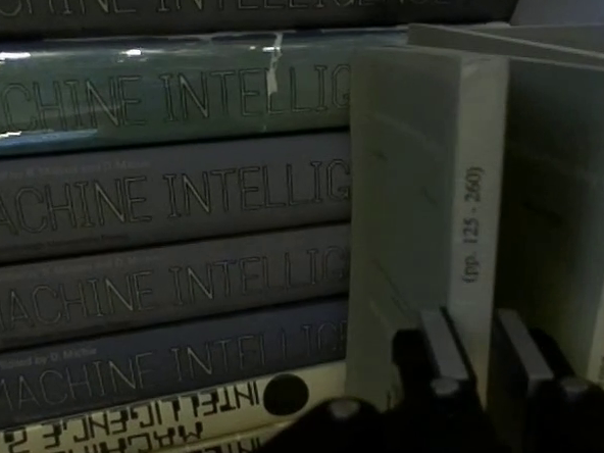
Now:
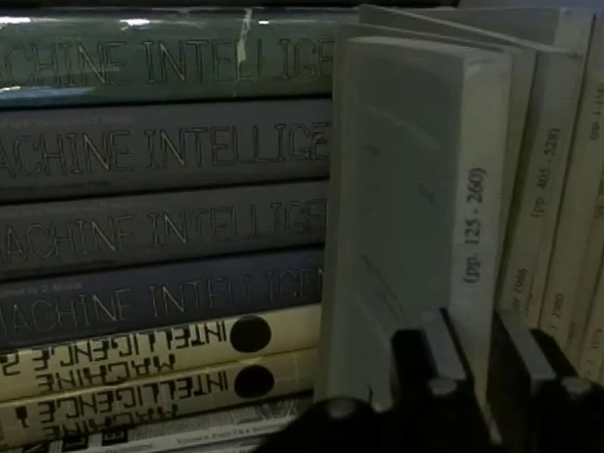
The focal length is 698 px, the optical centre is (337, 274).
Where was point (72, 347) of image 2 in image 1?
[87, 420]
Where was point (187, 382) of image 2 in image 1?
[216, 451]
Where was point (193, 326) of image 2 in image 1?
[221, 390]
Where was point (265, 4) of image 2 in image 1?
[297, 27]
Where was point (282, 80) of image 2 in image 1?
[317, 111]
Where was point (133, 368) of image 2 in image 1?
[155, 440]
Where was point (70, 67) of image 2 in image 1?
[78, 107]
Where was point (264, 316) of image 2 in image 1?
[300, 374]
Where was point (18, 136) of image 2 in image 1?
[20, 187]
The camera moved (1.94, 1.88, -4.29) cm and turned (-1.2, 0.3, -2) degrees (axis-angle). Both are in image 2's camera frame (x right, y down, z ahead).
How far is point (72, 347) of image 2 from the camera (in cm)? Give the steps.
Match in image 1: (87, 420)
Lens distortion: small
Without the rotation = (87, 420) rotated by (1.2, -0.3, 2) degrees = (79, 396)
Parallax in y = 396 - 347 = 49 px
Pixels from centre = 396 - 274 = 122 px
Depth = (focal length * move down - pixels from centre * move ahead) / parallax = (698 * 1.88 - 122 * (-4.29)) / 49 = (1312.24 - (-523.38)) / 49 = 1835.62 / 49 = 37.5 cm
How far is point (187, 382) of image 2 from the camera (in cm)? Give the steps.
Match in image 1: (216, 451)
Lens distortion: small
Without the rotation = (216, 451) rotated by (1.2, -0.3, 2) degrees = (207, 431)
Parallax in y = 431 - 382 = 49 px
Pixels from centre = 431 - 274 = 157 px
Depth = (focal length * move down - pixels from centre * move ahead) / parallax = (698 * 1.88 - 157 * (-4.29)) / 49 = (1312.24 - (-673.53)) / 49 = 1985.77 / 49 = 40.5 cm
